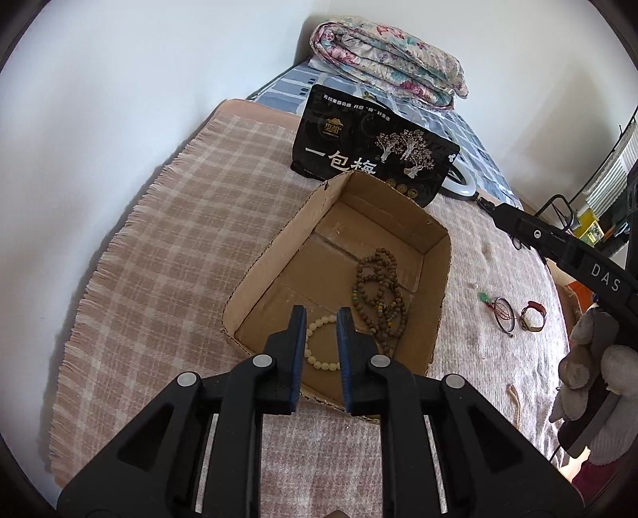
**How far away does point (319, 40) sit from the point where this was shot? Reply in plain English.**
The depth of point (319, 40) is 0.730 m.

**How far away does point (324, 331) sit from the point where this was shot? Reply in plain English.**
The depth of point (324, 331) is 0.240 m.

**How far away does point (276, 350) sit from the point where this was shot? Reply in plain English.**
The depth of point (276, 350) is 0.082 m.

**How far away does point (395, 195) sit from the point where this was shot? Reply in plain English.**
The depth of point (395, 195) is 0.316 m.

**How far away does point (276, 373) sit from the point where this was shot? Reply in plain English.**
The depth of point (276, 373) is 0.071 m.

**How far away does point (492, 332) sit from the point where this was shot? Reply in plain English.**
The depth of point (492, 332) is 0.308 m.

